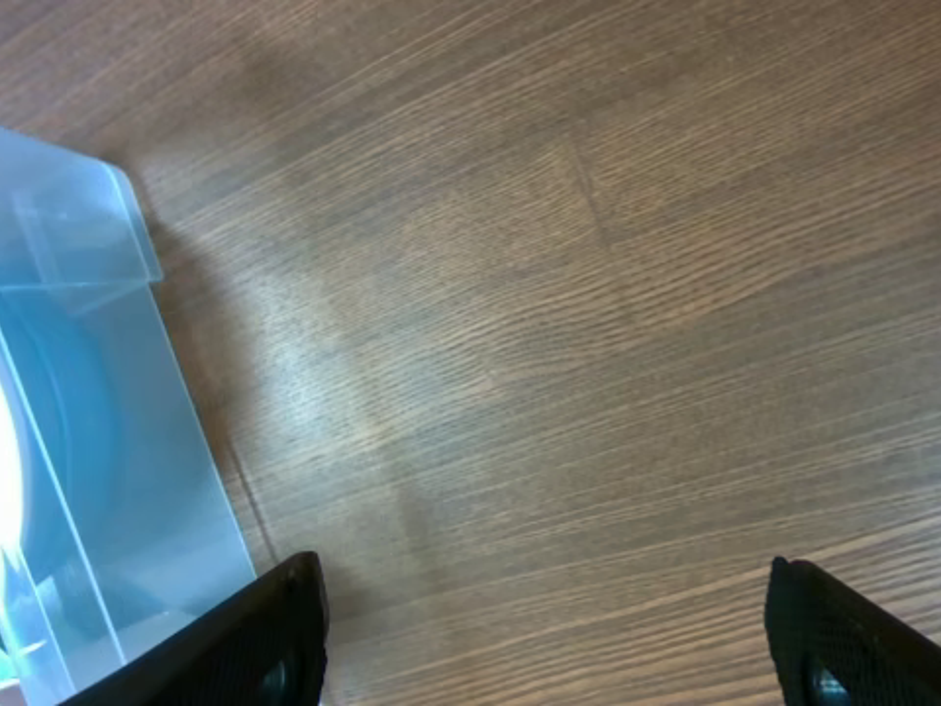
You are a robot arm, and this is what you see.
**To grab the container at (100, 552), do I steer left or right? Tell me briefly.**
From what I can see, left.

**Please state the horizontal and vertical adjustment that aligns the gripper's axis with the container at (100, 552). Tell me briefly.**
Go 7 inches left and 4 inches down.

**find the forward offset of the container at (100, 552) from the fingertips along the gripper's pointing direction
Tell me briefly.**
5 inches in the pointing direction.

